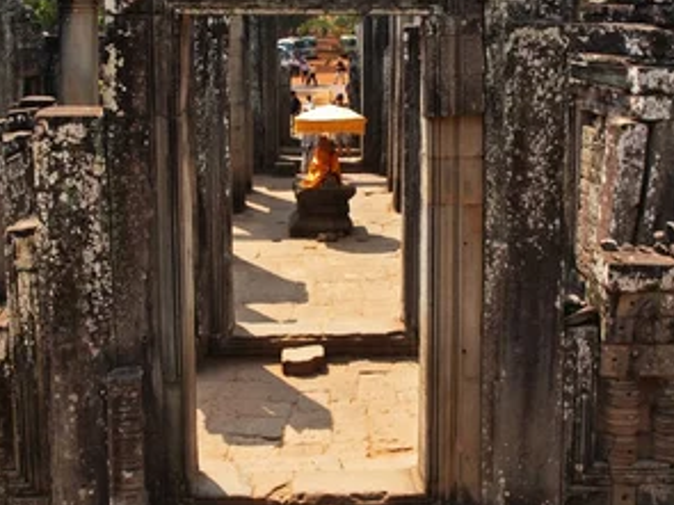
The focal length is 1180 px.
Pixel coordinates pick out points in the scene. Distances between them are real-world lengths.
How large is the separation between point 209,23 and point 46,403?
16.1ft

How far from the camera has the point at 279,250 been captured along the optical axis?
1461 centimetres

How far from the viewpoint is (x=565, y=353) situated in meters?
6.56

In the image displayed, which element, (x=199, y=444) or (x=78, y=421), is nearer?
(x=78, y=421)

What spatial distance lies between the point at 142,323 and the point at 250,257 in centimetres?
770

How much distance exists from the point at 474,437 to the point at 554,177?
5.00 ft

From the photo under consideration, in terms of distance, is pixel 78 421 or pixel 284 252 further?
pixel 284 252

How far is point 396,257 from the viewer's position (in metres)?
14.1

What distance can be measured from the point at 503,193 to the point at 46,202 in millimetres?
2442

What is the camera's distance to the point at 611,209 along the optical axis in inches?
379

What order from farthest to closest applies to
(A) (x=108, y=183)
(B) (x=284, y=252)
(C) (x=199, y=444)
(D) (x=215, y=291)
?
(B) (x=284, y=252) > (D) (x=215, y=291) > (C) (x=199, y=444) > (A) (x=108, y=183)

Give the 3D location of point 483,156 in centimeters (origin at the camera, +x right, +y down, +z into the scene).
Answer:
(79, -52, 637)

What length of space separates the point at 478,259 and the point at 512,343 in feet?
1.62

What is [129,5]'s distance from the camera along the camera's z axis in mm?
6153

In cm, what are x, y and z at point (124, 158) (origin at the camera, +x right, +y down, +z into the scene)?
(-113, -50, 622)

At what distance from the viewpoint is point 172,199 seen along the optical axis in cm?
649

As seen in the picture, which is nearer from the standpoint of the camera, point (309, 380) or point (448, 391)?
point (448, 391)

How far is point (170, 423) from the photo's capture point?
21.8ft

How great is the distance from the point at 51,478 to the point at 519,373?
265 centimetres

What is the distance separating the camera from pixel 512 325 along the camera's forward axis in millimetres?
6446

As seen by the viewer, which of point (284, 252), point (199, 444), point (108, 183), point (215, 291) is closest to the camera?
point (108, 183)

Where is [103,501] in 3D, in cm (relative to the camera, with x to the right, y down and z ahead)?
(-130, 138, 653)

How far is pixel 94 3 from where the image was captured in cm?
1218
